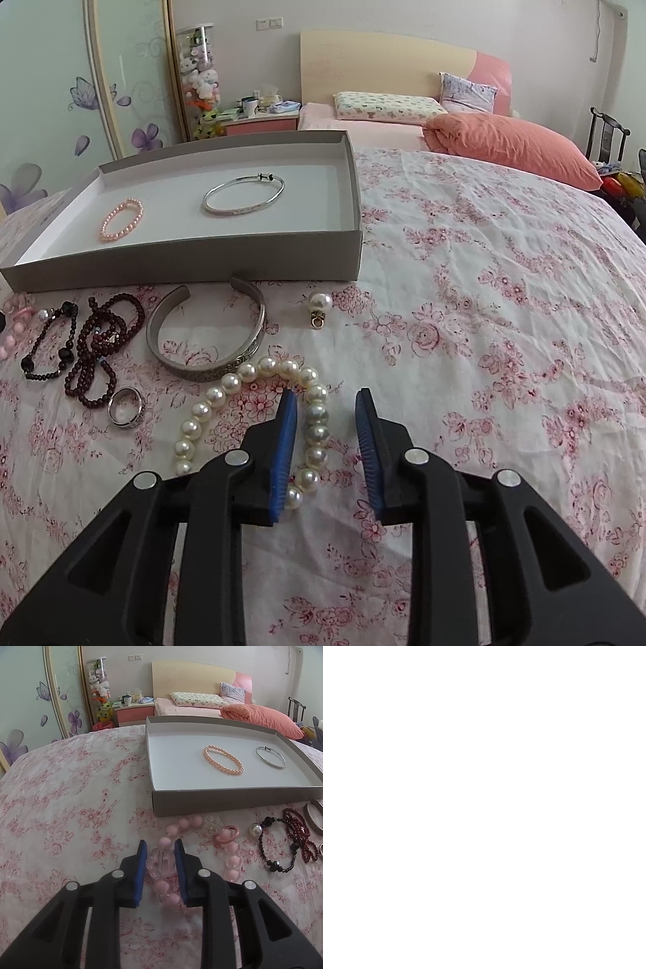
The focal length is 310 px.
(1) Give the depth of the pearl pendant at (319,304) relative to the camera.
Solution: 15.7 centimeters.
(2) Give the depth of the silver cuff at (207,339) relative to the camera.
Solution: 15.3 centimeters.
(3) Give the depth of point (499,297) relative to the camera.
Solution: 16.9 centimeters.
(4) Give the depth of point (190,395) relative to the camera.
Solution: 13.2 centimeters.
(5) Give the depth of point (562,243) relative to the camera.
Solution: 21.4 centimeters.
(6) Give the depth of point (309,572) relative to the camera.
Solution: 8.4 centimeters.
